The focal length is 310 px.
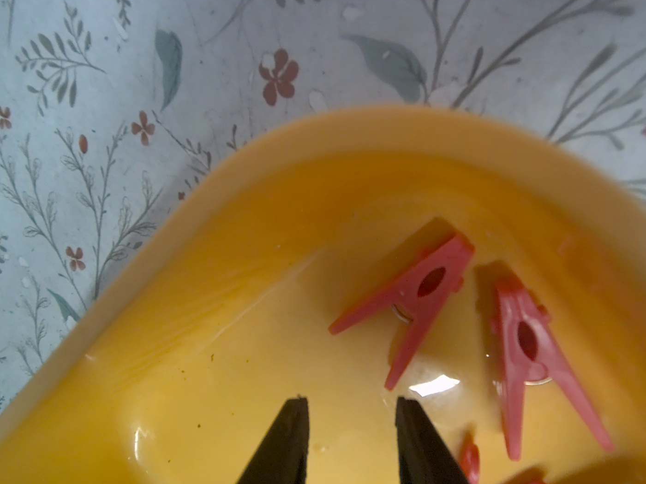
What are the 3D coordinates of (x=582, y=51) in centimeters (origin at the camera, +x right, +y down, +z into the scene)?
(7.3, -5.0, 8.0)

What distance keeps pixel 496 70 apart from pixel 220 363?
15.4 centimetres

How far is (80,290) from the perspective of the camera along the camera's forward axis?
0.182m

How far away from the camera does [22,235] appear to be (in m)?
0.192

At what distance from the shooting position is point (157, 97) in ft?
0.450

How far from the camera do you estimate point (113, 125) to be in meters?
0.150

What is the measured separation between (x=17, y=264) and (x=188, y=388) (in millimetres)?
130

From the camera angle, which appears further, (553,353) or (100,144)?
(100,144)

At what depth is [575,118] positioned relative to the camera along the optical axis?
0.274 feet

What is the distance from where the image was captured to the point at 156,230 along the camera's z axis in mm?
153

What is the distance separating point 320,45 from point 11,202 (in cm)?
19.5

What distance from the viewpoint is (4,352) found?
0.225 m

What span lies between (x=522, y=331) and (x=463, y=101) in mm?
69

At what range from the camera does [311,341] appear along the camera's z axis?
0.129 metres

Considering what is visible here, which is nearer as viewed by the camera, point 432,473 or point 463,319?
point 432,473

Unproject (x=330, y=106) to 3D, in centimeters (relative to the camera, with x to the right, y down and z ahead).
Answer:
(0.3, -4.5, 11.0)

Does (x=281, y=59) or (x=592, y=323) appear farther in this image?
(x=281, y=59)
